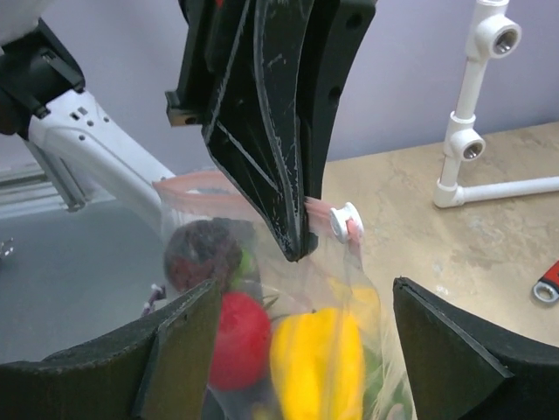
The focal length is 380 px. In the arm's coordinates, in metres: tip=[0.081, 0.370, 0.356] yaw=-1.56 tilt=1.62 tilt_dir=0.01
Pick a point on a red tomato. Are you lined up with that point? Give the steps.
Red tomato: at (244, 328)
Going straight down, the gripper lands: below the image
Error right in the image ≈ -0.056 m
Error up in the image ≈ 0.063 m
Image right, in the arm's axes = (cos(yaw), sin(yaw)) = (cos(-1.56), sin(-1.56)) = (0.011, -1.000)
Image up, in the arm's axes = (-sin(yaw), cos(yaw)) = (1.000, 0.011)
Move = error right × image right + error up × image up = -0.056 × (0.011, -1.000) + 0.063 × (1.000, 0.011) = (0.062, 0.057) m
Goal = tip + move = (0.081, 0.370) + (0.062, 0.057) = (0.143, 0.427) m
Length of the move = √(0.062² + 0.057²) = 0.084 m
Lined up (within 0.02 m)? 0.084 ≥ 0.02, so no
